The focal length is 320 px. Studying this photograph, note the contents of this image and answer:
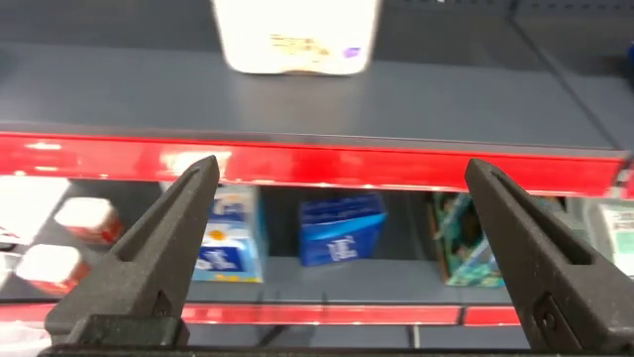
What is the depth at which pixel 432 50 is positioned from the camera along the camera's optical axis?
37.0 centimetres

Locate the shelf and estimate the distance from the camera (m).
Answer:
[327, 158], 0.285 m

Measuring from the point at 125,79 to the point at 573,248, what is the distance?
1.210 feet

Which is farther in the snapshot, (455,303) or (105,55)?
(455,303)

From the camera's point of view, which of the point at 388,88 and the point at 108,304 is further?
the point at 388,88

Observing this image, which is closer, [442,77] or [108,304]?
[108,304]

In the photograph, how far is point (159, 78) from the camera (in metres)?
0.324

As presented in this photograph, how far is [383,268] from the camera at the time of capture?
63.6 centimetres

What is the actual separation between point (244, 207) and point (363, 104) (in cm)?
25.2

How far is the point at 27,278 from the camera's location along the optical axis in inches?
21.45

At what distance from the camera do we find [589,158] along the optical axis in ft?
0.941

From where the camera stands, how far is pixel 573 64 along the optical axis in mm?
364

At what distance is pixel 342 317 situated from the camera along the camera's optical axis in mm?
604

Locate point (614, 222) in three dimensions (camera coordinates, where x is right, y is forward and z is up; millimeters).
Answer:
(525, 563, -77)

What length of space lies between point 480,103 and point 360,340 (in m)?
0.816

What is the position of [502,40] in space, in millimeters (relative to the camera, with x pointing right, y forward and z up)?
(228, 390, 168)

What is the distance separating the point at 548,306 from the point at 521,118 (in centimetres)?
28.1

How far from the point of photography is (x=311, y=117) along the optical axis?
0.298m
